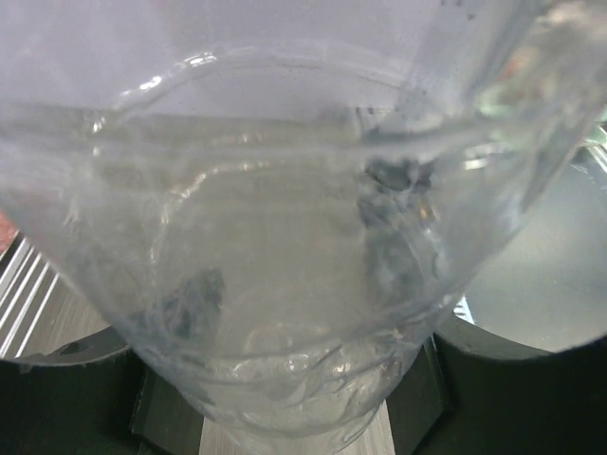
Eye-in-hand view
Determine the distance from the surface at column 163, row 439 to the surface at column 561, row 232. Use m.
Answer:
~0.673 m
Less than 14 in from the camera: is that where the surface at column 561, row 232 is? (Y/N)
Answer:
N
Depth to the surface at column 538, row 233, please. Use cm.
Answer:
~58.2 cm
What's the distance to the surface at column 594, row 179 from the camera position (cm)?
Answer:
~69.3 cm
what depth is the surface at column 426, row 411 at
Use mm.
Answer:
~85 mm
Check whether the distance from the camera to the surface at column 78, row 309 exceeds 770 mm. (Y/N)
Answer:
N
